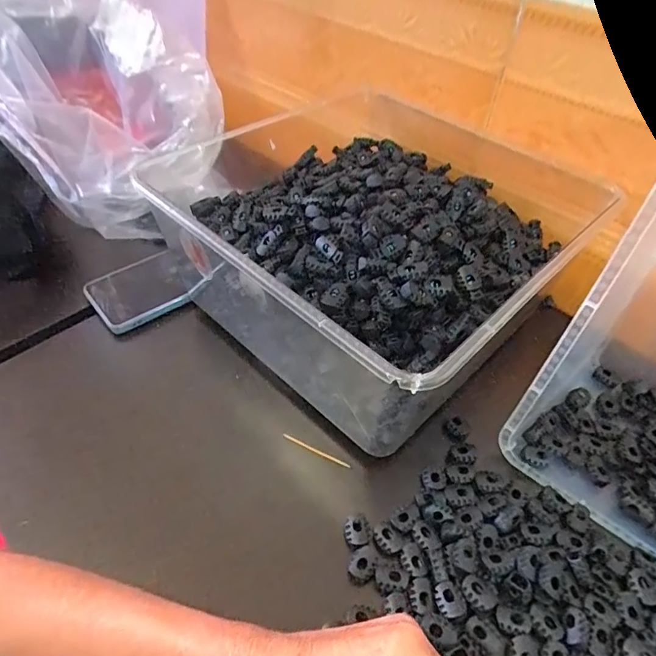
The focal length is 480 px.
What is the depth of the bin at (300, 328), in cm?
44.0
